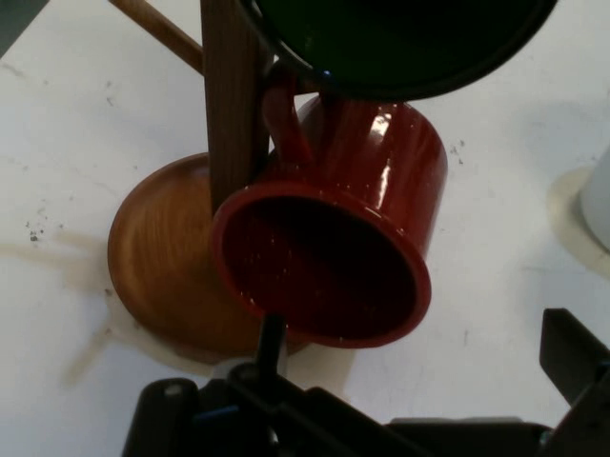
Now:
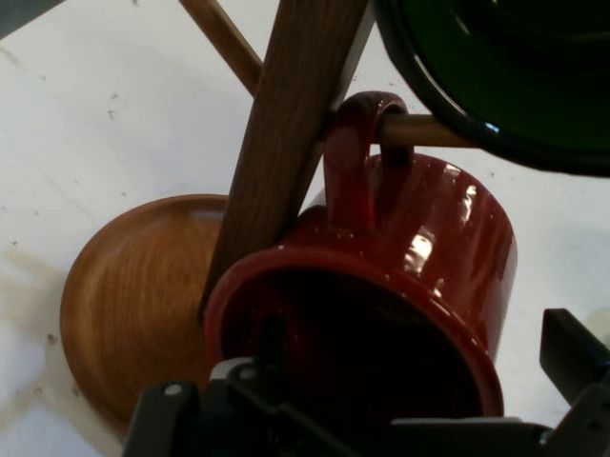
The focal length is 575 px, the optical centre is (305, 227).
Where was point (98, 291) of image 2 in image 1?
[134, 249]
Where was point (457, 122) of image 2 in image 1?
[325, 80]
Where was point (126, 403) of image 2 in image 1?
[175, 326]
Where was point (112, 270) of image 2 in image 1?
[141, 231]
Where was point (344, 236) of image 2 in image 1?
[292, 169]
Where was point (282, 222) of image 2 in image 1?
[252, 167]
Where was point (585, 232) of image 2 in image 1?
[547, 109]
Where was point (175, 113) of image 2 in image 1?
[163, 87]
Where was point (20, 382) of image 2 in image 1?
[93, 327]
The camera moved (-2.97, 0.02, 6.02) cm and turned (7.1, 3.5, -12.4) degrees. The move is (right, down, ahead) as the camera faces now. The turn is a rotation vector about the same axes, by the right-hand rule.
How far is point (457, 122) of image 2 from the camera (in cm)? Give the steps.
In image 1: (325, 80)
Lens distortion: small
Without the rotation = (325, 80) rotated by (-7.1, -3.5, 12.4) degrees = (313, 157)
Disparity in x = 313 - 457 = -144 px
Pixels from centre = 313 - 305 = 8 px
Depth = (focal length · move right - pixels from centre · move ahead) / disparity = (575 · (-2.97) - 8 · 6.02) / (-144) = (-1707.75 - 48.16) / (-144) = -1755.91 / (-144) = 12.2 cm
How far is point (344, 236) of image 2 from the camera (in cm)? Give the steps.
In image 1: (292, 169)
Lens distortion: small
Without the rotation = (292, 169) rotated by (-7.1, -3.5, 12.4) degrees = (262, 235)
Disparity in x = 262 - 344 = -82 px
Pixels from centre = 262 - 305 = -43 px
Depth = (focal length · move right - pixels from centre · move ahead) / disparity = (575 · (-2.97) - (-43) · 6.02) / (-82) = (-1707.75 - (-258.86)) / (-82) = -1448.89 / (-82) = 17.7 cm
